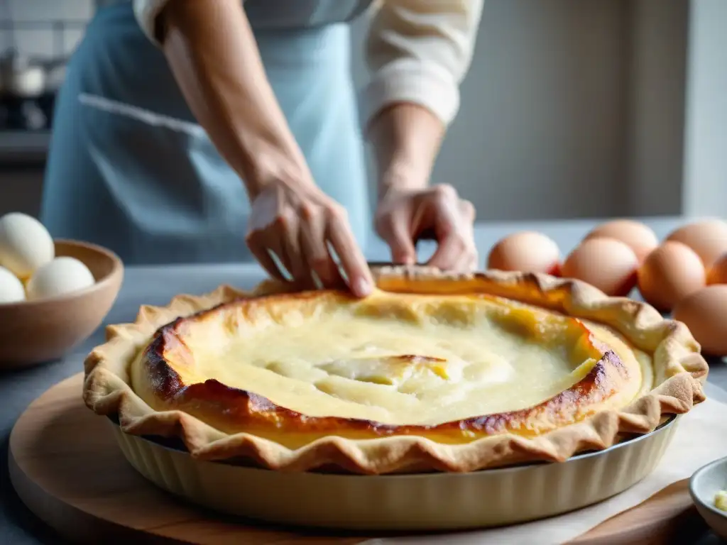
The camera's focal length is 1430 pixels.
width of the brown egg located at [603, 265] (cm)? Approximately 4.9 centimetres
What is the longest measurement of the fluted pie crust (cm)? Approximately 33.2 centimetres
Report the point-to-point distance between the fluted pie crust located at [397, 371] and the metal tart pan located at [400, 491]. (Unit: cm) Approximately 11.6 centimetres
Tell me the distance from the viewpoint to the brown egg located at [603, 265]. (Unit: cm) Approximately 99.5 centimetres
